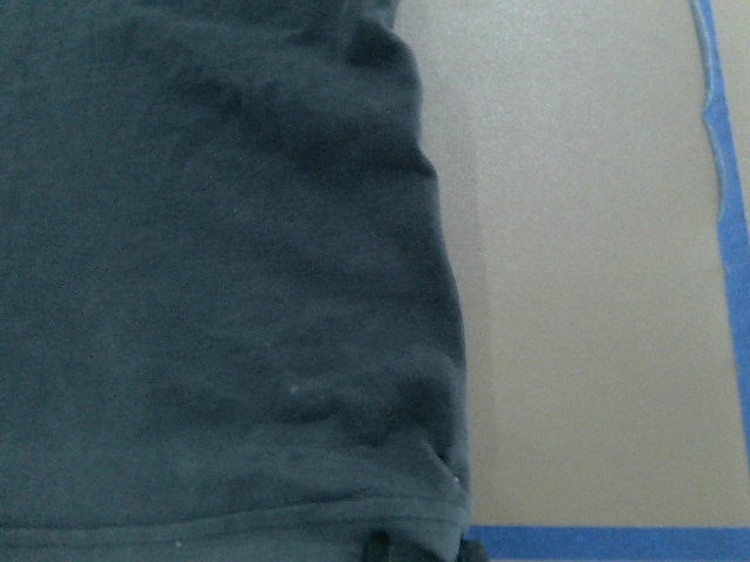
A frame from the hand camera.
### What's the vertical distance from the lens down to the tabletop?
about 18.6 cm

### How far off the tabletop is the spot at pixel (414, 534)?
about 1.8 cm

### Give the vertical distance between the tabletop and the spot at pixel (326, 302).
about 0.0 cm

